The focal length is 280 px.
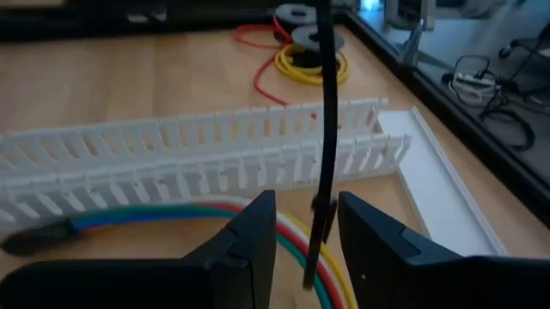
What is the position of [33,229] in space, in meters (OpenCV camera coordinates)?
(-0.159, 0.049, 0.181)

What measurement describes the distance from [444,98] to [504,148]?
83mm

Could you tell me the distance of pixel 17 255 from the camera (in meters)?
0.180

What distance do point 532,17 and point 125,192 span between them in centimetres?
373.9

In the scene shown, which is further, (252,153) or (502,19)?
(502,19)

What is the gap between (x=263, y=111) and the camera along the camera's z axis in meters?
0.232

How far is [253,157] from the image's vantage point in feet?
0.635

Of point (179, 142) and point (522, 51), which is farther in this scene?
point (522, 51)

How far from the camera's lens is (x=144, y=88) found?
1.042ft

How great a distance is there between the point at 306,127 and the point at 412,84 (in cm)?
17.5

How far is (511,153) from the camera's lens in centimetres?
25.6

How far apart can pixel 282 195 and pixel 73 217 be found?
150mm

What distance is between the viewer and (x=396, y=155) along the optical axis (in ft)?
0.780

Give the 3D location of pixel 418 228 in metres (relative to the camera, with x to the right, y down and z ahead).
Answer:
(0.110, 0.057, 0.217)

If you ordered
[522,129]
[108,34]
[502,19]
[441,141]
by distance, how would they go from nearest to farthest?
[441,141], [108,34], [522,129], [502,19]

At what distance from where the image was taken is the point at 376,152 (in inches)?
8.78

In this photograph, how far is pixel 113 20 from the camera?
0.397 m
